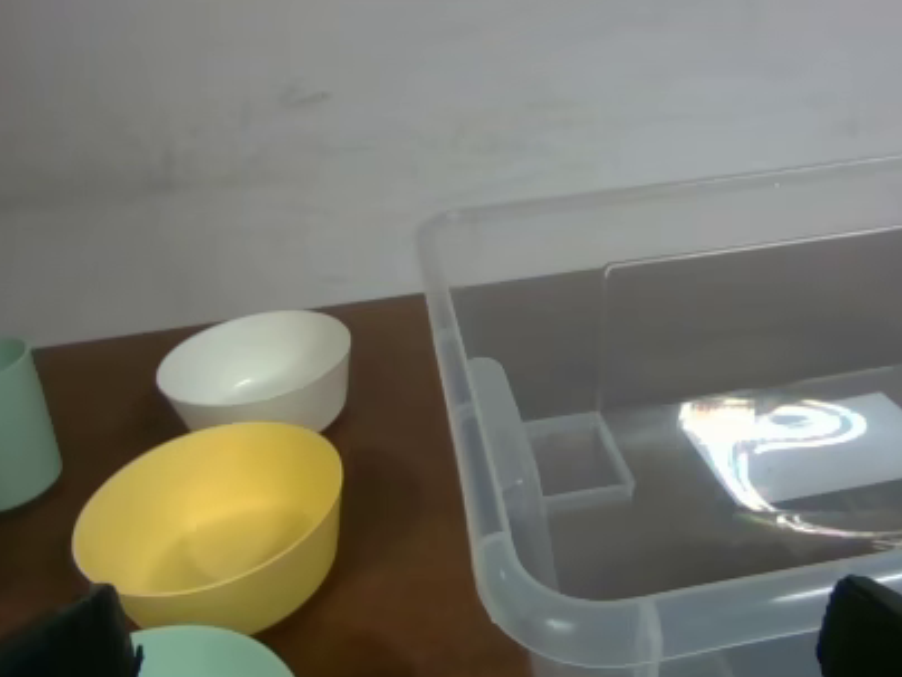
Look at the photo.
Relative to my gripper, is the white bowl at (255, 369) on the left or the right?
Easy: left.
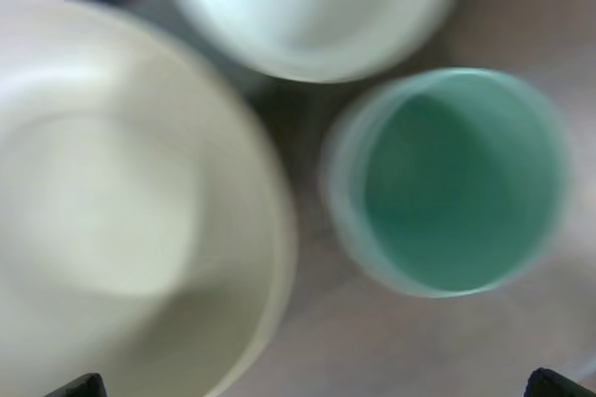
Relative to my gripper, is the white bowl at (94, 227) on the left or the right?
Easy: left.
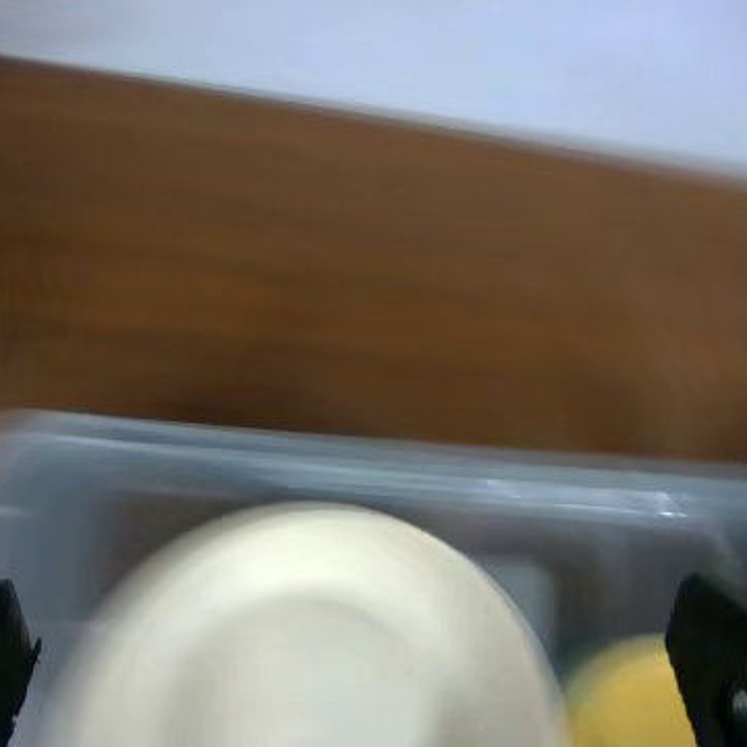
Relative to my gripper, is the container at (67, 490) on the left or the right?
Easy: left.
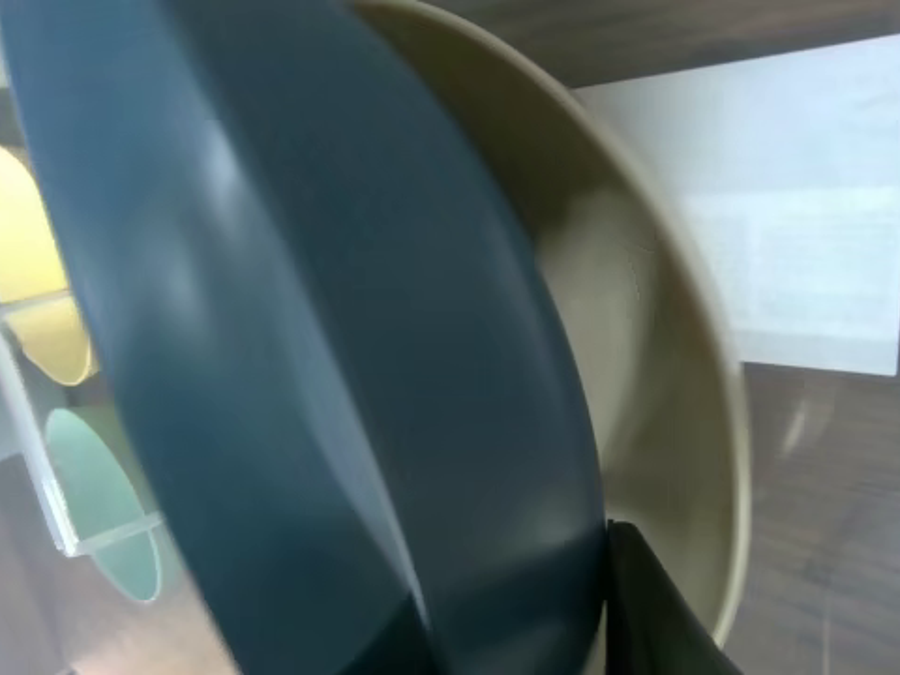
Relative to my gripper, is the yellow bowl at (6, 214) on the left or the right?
Easy: left.
